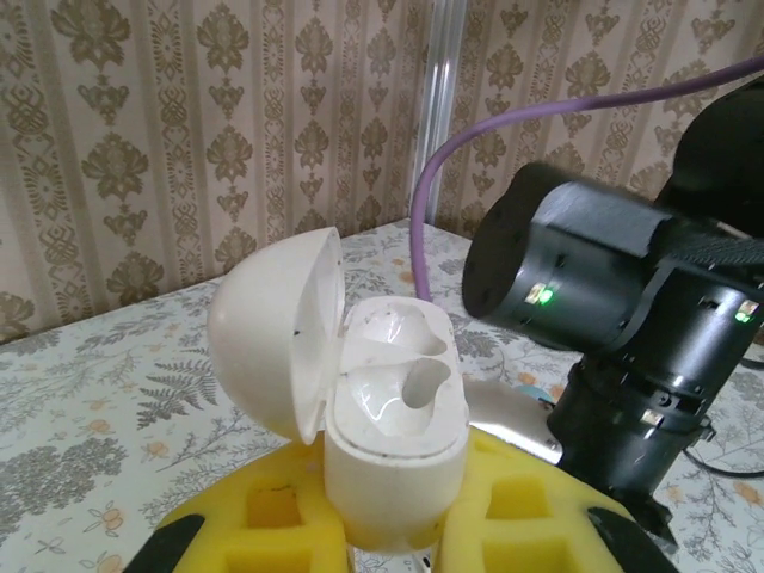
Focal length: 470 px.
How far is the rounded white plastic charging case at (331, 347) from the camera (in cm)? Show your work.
Physical size ≈ 4.4 cm
Opposite edges: (253, 253), (455, 497)
Size in the image = sqrt((455 - 253)^2 + (497 - 253)^2) = 317 px
Distance from the camera = focal length * physical size / size in the image = 470 * 4.4 / 317 = 6.5 cm
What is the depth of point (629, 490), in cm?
21.0
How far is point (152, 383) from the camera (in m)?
0.437
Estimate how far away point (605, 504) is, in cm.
6.2
